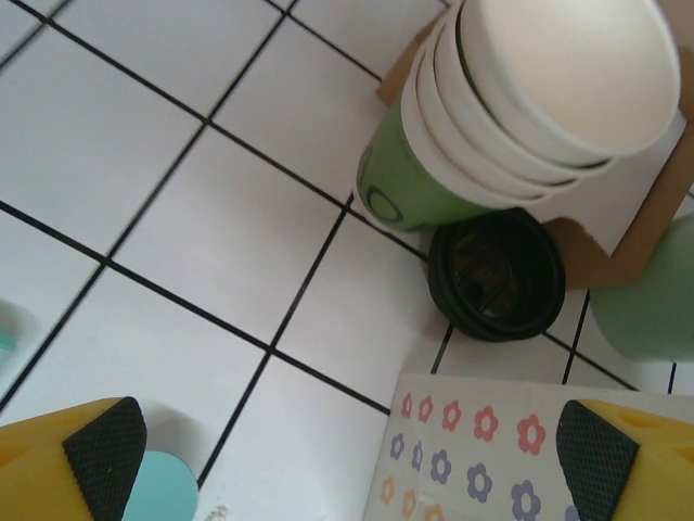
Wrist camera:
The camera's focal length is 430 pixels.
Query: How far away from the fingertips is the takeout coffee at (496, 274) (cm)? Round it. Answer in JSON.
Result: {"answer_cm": 21}
